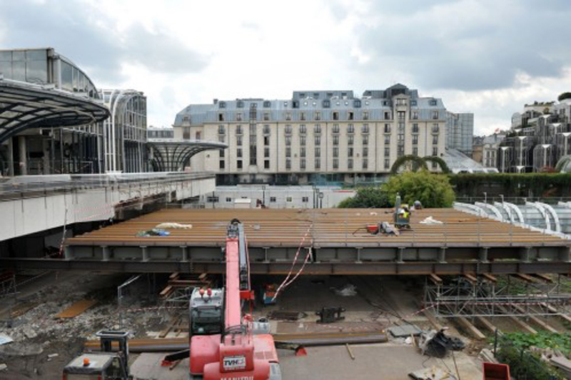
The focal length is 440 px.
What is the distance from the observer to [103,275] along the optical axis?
78.8ft

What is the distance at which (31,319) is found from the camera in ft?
56.8

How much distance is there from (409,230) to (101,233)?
1467 cm

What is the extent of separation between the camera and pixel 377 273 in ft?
58.2

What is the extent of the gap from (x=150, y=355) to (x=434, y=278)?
11293mm

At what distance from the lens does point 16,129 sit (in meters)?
24.0

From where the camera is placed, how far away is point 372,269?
1777 cm

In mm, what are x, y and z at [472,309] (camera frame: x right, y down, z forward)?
(7147, 4561, 16750)

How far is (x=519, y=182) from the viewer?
178ft

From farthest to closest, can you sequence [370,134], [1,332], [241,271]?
[370,134] → [1,332] → [241,271]

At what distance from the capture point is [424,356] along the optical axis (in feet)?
45.2

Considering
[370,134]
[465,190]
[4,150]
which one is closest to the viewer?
[4,150]

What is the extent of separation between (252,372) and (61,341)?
9356 millimetres

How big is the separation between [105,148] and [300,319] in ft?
100

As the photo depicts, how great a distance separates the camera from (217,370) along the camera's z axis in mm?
9281

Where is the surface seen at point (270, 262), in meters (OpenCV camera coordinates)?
(-0.60, 2.95, 17.89)

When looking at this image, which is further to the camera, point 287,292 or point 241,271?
point 287,292

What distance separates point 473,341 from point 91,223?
22.9 m

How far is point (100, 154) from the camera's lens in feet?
132

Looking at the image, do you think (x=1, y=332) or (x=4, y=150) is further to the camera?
(x=4, y=150)

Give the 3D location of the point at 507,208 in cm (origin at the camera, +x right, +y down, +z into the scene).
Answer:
(1396, 114, 2756)

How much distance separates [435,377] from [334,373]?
2781 millimetres
